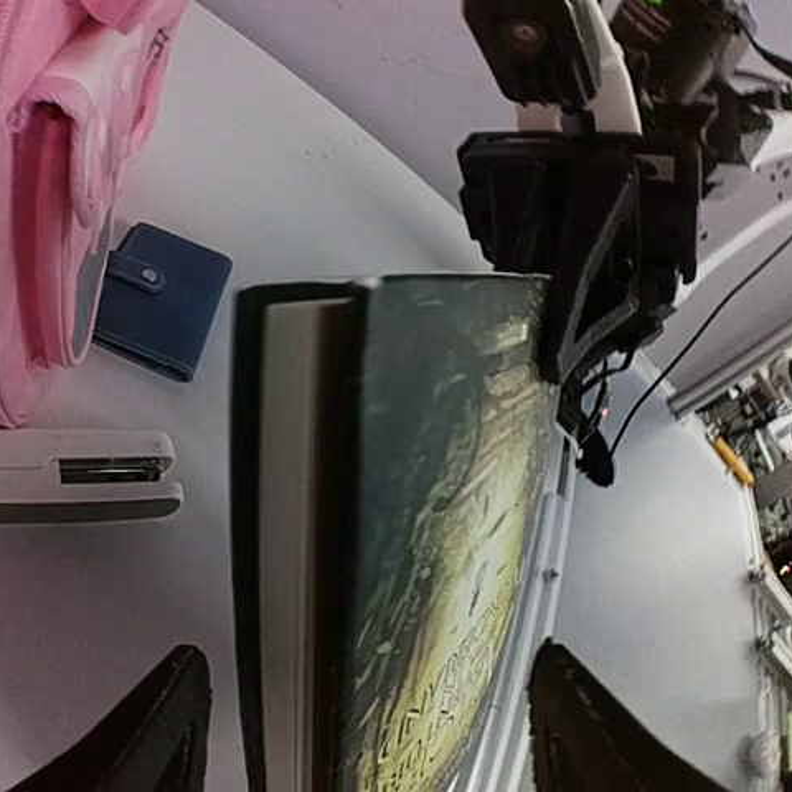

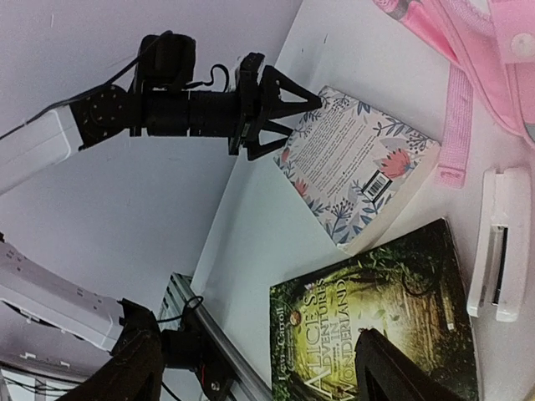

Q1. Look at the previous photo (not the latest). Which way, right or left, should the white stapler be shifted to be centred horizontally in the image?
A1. Right.

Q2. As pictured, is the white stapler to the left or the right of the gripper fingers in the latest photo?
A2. Right.

